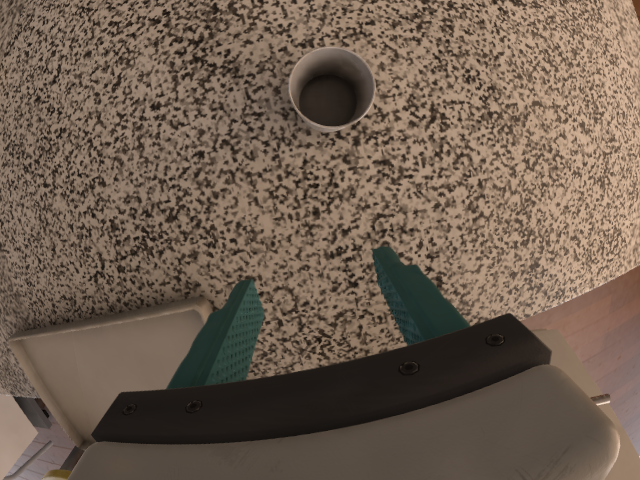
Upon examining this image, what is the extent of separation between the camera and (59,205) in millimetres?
344

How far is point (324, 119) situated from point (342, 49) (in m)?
0.097

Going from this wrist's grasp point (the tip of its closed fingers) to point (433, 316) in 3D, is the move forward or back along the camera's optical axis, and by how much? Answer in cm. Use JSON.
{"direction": "back", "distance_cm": 8.7}

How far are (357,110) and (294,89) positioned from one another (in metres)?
0.071

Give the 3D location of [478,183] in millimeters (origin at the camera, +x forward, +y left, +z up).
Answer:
(349, -188, 67)

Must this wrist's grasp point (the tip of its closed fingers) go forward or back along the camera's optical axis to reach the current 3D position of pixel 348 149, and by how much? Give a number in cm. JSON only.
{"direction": "forward", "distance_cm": 15.3}

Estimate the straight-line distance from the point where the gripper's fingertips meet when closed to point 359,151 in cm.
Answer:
20.0

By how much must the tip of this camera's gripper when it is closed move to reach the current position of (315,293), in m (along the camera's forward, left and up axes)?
(0.197, 0.003, -0.039)

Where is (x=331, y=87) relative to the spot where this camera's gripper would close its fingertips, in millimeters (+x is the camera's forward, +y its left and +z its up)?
(127, -14, 183)

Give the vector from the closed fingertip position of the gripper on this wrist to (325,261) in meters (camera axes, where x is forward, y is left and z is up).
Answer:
(0.186, -0.008, 0.000)

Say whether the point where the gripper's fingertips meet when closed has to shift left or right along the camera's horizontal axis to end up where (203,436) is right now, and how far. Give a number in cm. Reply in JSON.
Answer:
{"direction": "left", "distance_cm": 2.2}

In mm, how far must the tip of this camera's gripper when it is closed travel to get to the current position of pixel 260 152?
203

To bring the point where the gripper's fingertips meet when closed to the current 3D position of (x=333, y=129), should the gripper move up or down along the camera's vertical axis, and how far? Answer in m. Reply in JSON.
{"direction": "up", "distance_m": 0.117}

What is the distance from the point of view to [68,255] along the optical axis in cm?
36.4

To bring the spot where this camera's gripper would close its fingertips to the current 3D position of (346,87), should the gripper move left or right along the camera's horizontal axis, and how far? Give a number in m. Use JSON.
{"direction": "right", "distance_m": 0.030}

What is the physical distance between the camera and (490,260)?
14.75 inches

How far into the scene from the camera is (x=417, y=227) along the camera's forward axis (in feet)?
1.186

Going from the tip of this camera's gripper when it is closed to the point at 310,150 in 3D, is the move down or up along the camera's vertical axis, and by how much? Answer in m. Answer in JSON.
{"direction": "up", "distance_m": 0.120}

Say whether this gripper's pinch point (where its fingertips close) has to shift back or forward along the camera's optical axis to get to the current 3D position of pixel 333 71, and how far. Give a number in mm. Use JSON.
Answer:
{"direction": "forward", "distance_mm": 111}

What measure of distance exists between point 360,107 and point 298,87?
0.063 meters
